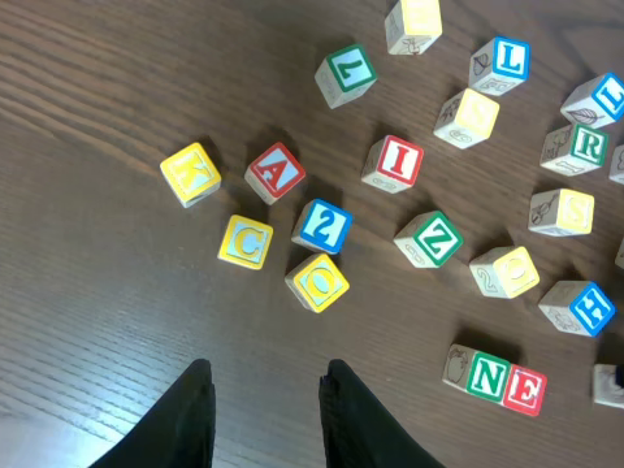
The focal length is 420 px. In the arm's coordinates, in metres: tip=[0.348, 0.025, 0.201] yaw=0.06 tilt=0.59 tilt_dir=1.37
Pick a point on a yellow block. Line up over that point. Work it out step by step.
Yellow block: pixel (245, 245)
Going straight down, the gripper lands at: (211, 314)
Offset right in the image ≈ 0.019 m
Offset up in the image ≈ 0.047 m
Image right, in the arm's axes = (cos(yaw), sin(yaw)) = (cos(0.06), sin(0.06)) = (0.998, 0.060)
Image up, in the arm's axes = (-sin(yaw), cos(yaw)) = (-0.060, 0.998)
Move = offset right · image right + offset up · image up = 0.019 · (0.998, 0.060) + 0.047 · (-0.060, 0.998) = (0.016, 0.048) m
New position = tip + move = (0.348, 0.025) + (0.016, 0.048) = (0.364, 0.073) m
Length of the move = √(0.016² + 0.048²) = 0.051 m
Lined up to begin with (within 0.02 m)? 0.051 ≥ 0.02, so no
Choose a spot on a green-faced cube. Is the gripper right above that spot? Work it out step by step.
Green-faced cube: pixel (346, 76)
Going straight down, the gripper lands at: (211, 314)
Offset right in the image ≈ 0.089 m
Offset up in the image ≈ 0.168 m
Image right, in the arm's axes = (cos(yaw), sin(yaw)) = (cos(0.06), sin(0.06)) = (0.998, 0.060)
Image up, in the arm's axes = (-sin(yaw), cos(yaw)) = (-0.060, 0.998)
Move = offset right · image right + offset up · image up = 0.089 · (0.998, 0.060) + 0.168 · (-0.060, 0.998) = (0.079, 0.173) m
New position = tip + move = (0.348, 0.025) + (0.079, 0.173) = (0.427, 0.198) m
Length of the move = √(0.079² + 0.173²) = 0.190 m
Lined up (within 0.02 m)? 0.190 ≥ 0.02, so no
